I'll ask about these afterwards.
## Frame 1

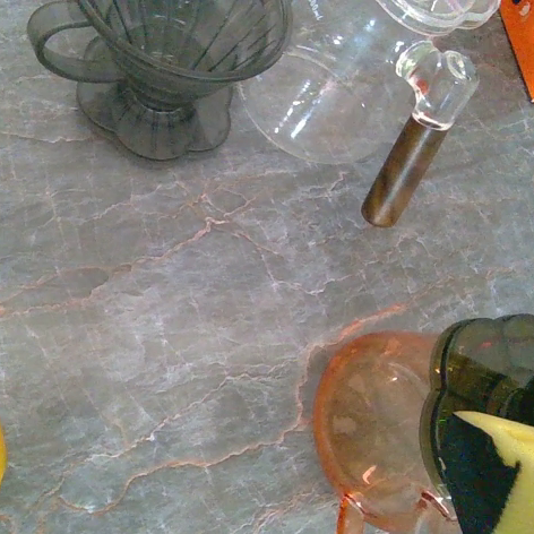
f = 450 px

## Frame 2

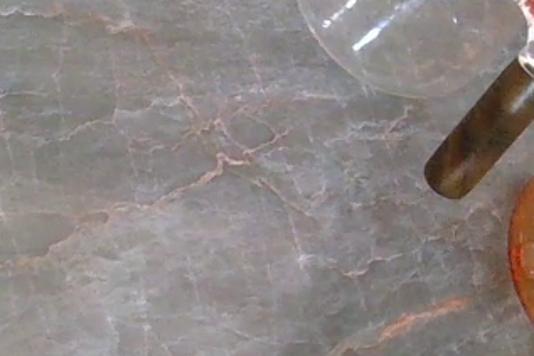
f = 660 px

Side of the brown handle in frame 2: right.
